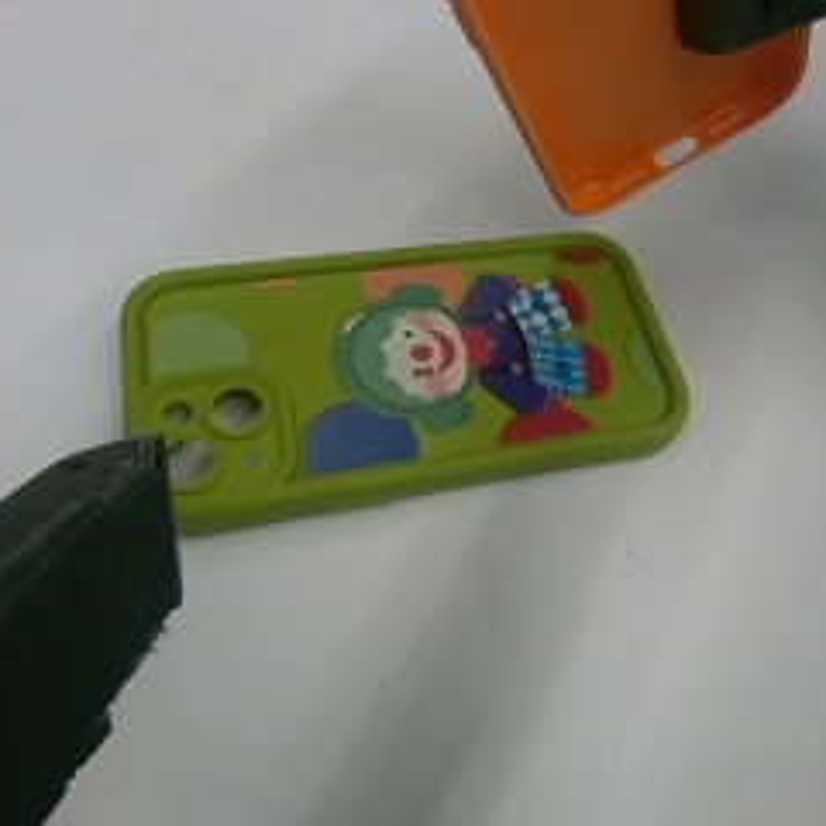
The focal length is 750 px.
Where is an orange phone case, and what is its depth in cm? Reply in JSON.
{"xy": [624, 104], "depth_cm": 19.6}
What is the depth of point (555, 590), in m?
0.193
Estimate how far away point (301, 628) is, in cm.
18.0
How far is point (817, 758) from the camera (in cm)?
18.2
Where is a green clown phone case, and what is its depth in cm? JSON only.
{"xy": [356, 380], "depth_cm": 20.3}
